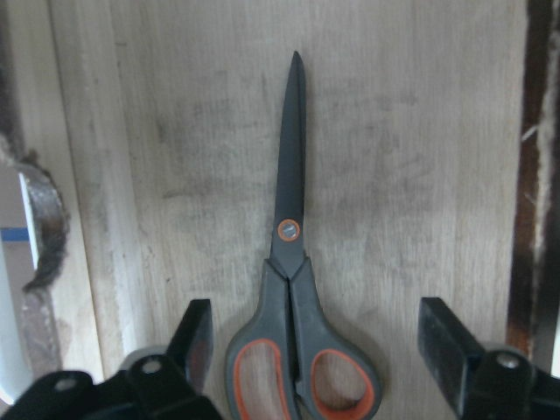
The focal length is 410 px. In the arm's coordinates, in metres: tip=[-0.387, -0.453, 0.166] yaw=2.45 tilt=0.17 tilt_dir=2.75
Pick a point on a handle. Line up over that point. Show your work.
Handle: at (267, 328)
Going straight down, the gripper lands at: (300, 277)
Error right in the picture ≈ -0.016 m
Error up in the picture ≈ -0.024 m
Picture right, in the arm's axes = (cos(yaw), sin(yaw)) = (cos(2.45), sin(2.45)) = (-0.770, 0.638)
Picture up, in the arm's axes = (-sin(yaw), cos(yaw)) = (-0.638, -0.770)
Move = error right · picture right + error up · picture up = -0.016 · (-0.770, 0.638) + (-0.024) · (-0.638, -0.770) = (0.028, 0.008) m
New position = tip + move = (-0.387, -0.453) + (0.028, 0.008) = (-0.359, -0.445) m
Length of the move = √(0.028² + 0.008²) = 0.029 m
Already lined up (within 0.02 m)? 0.029 ≥ 0.02, so no
